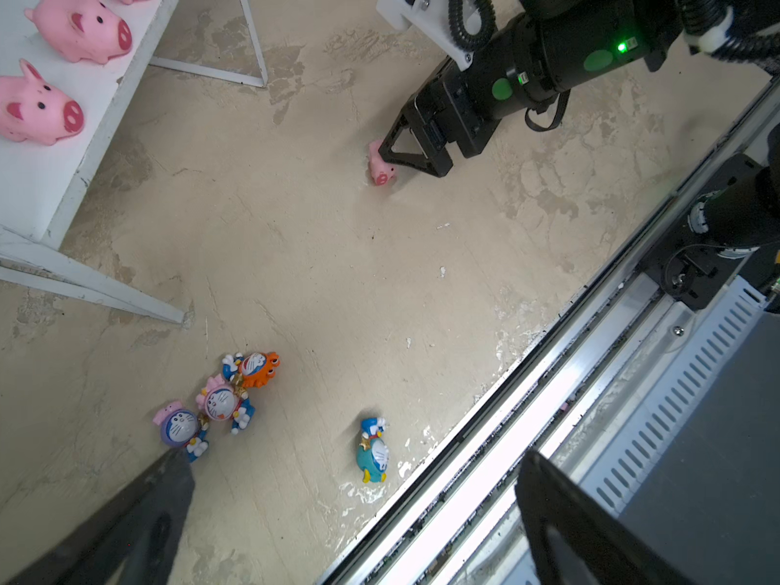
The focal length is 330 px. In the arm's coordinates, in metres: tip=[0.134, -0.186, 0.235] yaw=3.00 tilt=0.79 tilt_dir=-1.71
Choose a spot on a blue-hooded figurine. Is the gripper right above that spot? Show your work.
Blue-hooded figurine: pixel (373, 451)
Spot straight below the gripper: (353, 423)
Gap right in the picture ≈ 0.017 m
Gap up in the picture ≈ -0.019 m
Picture right, in the arm's axes = (cos(yaw), sin(yaw)) = (cos(3.00), sin(3.00)) = (-0.990, 0.141)
Picture up, in the arm's axes = (-sin(yaw), cos(yaw)) = (-0.141, -0.990)
Move = gap right × picture right + gap up × picture up = 0.017 × (-0.990, 0.141) + (-0.019) × (-0.141, -0.990) = (-0.014, 0.021) m
Target = tip + move = (0.134, -0.186) + (-0.014, 0.021) = (0.120, -0.165) m
Length of the move = √((-0.014)² + 0.021²) = 0.025 m
Lined up (within 0.02 m)? 0.025 ≥ 0.02, so no
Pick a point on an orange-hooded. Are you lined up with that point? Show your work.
Orange-hooded: pixel (257, 368)
Spot straight below the gripper: (353, 423)
Gap right in the picture ≈ -0.086 m
Gap up in the picture ≈ 0.045 m
Picture right, in the arm's axes = (cos(yaw), sin(yaw)) = (cos(3.00), sin(3.00)) = (-0.990, 0.141)
Picture up, in the arm's axes = (-sin(yaw), cos(yaw)) = (-0.141, -0.990)
Move = gap right × picture right + gap up × picture up = -0.086 × (-0.990, 0.141) + 0.045 × (-0.141, -0.990) = (0.079, -0.057) m
Target = tip + move = (0.134, -0.186) + (0.079, -0.057) = (0.213, -0.243) m
Length of the move = √(0.079² + (-0.057)²) = 0.097 m
Lined up (within 0.02 m)? 0.097 ≥ 0.02, so no
